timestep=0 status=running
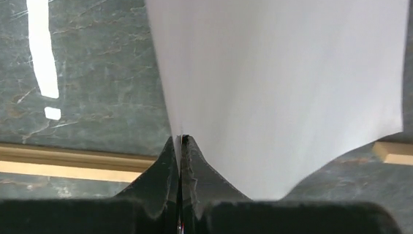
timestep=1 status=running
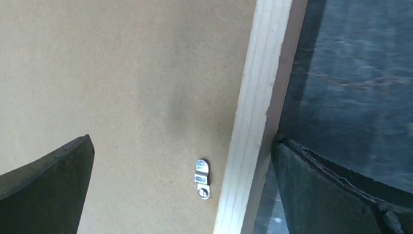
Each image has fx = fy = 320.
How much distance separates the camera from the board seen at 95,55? roughly 206 millimetres
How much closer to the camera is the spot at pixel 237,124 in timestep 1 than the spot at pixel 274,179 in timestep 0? 216 millimetres
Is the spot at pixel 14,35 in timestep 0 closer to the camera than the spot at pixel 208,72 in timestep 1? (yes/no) no
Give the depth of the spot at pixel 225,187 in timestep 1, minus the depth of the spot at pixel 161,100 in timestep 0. -141 millimetres
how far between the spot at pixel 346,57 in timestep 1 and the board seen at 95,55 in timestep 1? roughly 152 millimetres
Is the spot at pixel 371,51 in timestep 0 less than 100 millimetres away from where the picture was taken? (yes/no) no
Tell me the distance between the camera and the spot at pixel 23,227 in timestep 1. roughly 84 millimetres
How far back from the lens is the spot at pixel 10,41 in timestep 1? roughly 259 millimetres
